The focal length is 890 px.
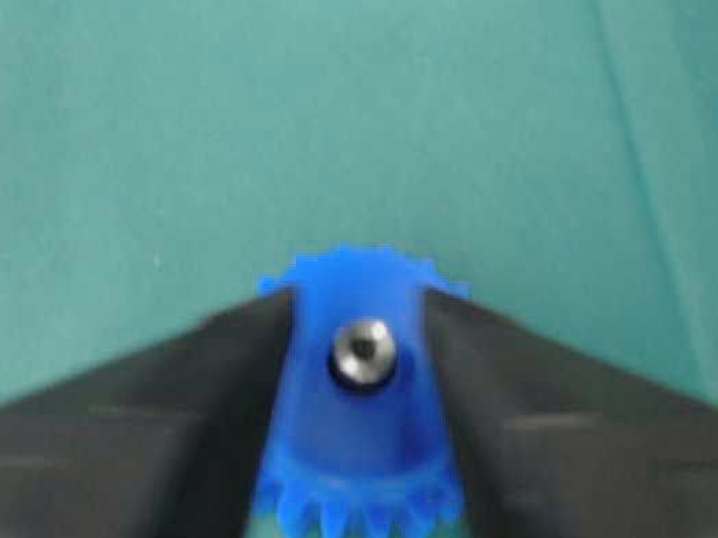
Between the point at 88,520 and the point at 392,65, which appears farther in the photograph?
the point at 392,65

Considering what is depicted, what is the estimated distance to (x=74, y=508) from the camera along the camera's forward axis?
7.9cm

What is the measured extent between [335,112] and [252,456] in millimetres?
141

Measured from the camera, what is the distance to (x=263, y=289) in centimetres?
18.7

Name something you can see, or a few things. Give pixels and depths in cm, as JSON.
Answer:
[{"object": "shaft", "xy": [362, 352], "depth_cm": 17.0}]

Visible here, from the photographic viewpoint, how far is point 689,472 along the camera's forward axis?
0.084 metres

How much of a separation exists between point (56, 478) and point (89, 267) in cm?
15.3

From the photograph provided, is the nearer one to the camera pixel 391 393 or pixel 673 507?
pixel 673 507

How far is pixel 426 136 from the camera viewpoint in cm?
24.6

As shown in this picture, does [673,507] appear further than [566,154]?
No

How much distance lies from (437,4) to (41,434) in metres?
0.207

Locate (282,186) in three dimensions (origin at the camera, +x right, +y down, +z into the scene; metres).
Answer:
(-0.020, -0.022, 0.239)

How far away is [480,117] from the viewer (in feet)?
0.817

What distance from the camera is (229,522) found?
117 mm

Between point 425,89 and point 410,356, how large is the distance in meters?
0.105

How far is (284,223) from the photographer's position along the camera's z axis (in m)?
0.234

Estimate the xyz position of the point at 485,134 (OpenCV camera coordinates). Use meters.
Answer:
(0.035, -0.037, 0.247)

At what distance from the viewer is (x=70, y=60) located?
10.05 inches
